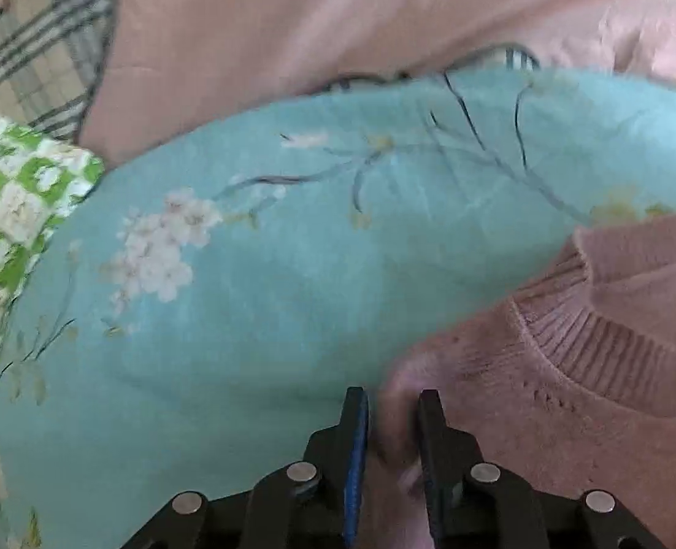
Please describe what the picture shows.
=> A dark two-jawed gripper is positioned over the shoulder area of a pink knitted garment lying on blue fabric with a floral branch pattern, with other patterned fabrics along the edges.
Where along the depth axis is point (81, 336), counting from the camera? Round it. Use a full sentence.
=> In camera coordinates, point (81, 336) has a depth of 20 centimeters.
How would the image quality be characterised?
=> Somewhat soft, with dim lighting.
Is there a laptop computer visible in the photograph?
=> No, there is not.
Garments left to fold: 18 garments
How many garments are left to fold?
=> 18 garments
